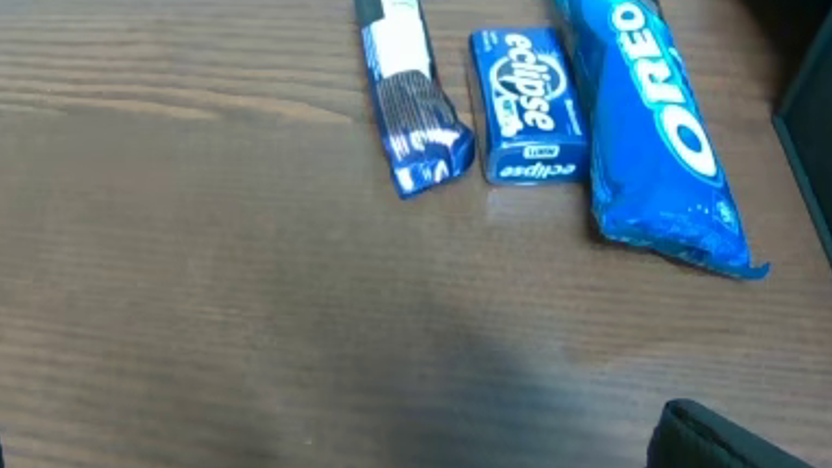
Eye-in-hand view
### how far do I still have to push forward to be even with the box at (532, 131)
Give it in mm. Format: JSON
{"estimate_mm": 183}

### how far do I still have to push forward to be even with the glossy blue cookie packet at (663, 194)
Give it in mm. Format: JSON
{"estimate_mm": 138}

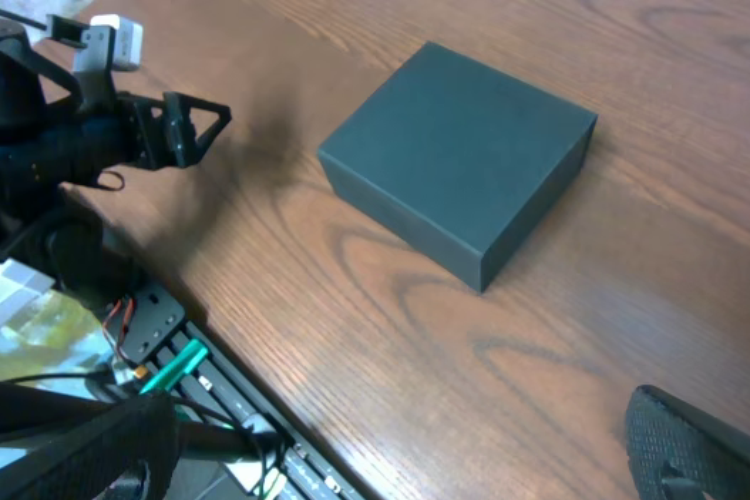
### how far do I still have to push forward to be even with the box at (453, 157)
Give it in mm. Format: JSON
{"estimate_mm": 353}

